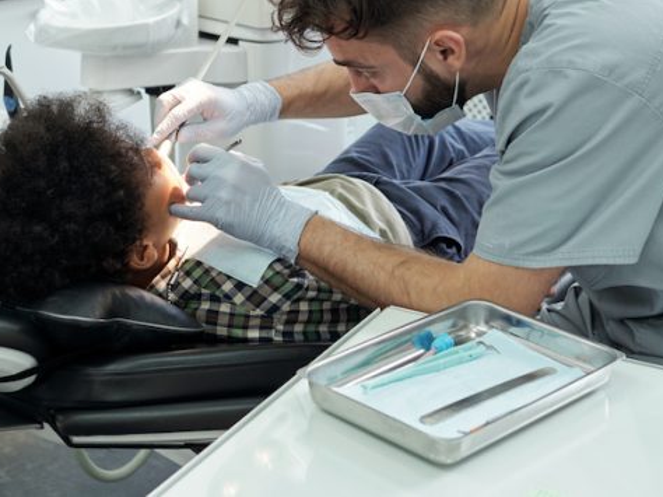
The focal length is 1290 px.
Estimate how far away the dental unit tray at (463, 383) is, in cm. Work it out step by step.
Edge pixels: (306, 379), (620, 355)
Real size ≈ 28.0 cm
Size in the image = √((620 - 306)² + (379 - 355)²) = 315 px
Depth = focal length · real size / size in the image = 1290 · 28.0 / 315 = 114.7 cm
